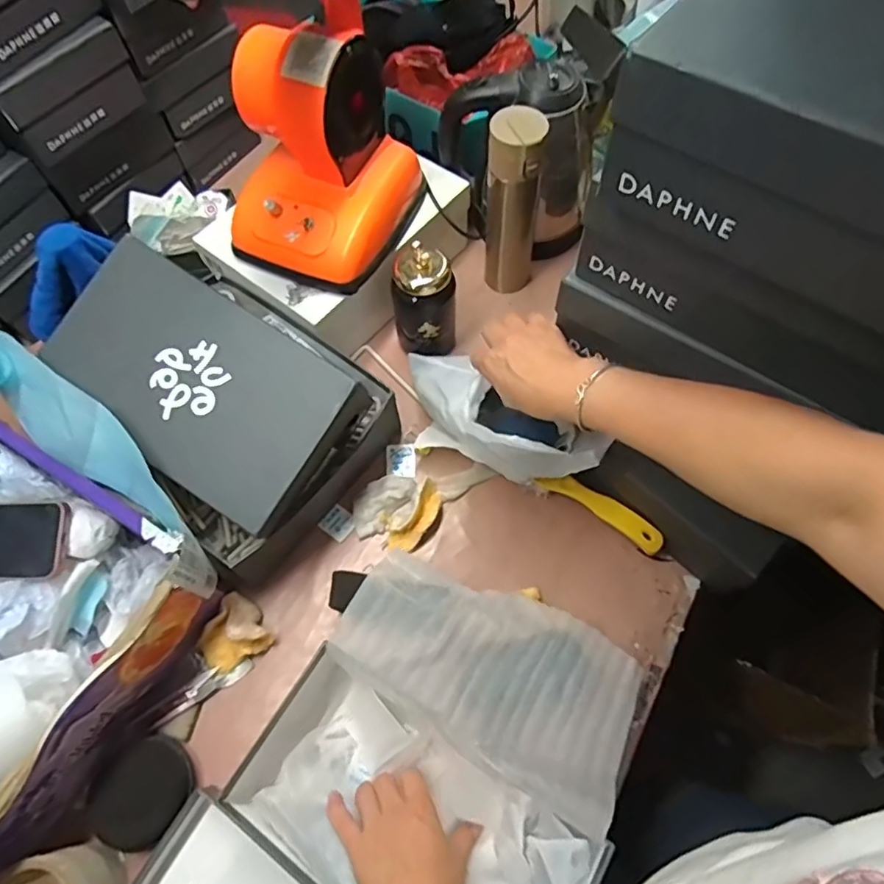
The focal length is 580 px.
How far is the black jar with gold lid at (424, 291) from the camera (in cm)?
71.6
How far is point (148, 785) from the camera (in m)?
0.550
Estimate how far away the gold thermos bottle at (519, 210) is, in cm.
73.0
